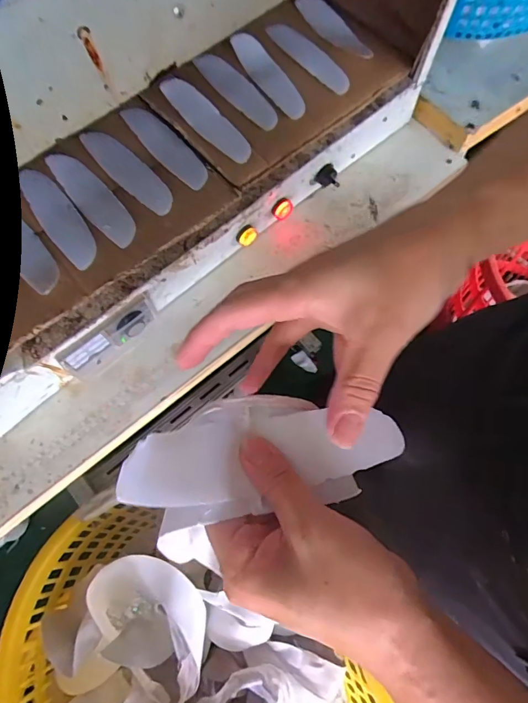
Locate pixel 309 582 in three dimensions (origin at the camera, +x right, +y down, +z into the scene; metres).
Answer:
(0.020, 0.101, 0.188)

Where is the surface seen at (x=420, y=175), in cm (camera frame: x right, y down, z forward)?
(24.2, -27.2, 66.1)

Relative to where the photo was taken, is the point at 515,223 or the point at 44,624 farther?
the point at 44,624

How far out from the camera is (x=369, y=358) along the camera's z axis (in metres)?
0.200

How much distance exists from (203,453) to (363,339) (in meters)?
0.101

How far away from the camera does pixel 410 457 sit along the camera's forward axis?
11.84 inches

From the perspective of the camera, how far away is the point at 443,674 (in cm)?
17.8

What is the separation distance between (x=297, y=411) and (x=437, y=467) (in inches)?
4.49

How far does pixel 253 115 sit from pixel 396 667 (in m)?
0.607

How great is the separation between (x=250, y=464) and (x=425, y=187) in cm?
58.7

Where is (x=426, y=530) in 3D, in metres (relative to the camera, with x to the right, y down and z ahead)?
(0.117, 0.129, 0.309)

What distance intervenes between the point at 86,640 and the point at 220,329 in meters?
0.557

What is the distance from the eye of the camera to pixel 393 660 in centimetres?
18.0

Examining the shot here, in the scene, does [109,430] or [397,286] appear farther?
[109,430]

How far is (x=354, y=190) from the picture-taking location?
2.114ft

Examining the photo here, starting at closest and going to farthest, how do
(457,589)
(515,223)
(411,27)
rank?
(515,223) → (457,589) → (411,27)

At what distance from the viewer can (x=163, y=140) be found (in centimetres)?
56.5

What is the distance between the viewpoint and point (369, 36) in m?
0.627

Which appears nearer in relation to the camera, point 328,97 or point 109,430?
point 109,430

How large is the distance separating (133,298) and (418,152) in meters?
0.496

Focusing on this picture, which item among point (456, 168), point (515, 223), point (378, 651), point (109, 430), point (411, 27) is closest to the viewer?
point (378, 651)

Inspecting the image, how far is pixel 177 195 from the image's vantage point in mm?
538

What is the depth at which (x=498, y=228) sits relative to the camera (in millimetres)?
204
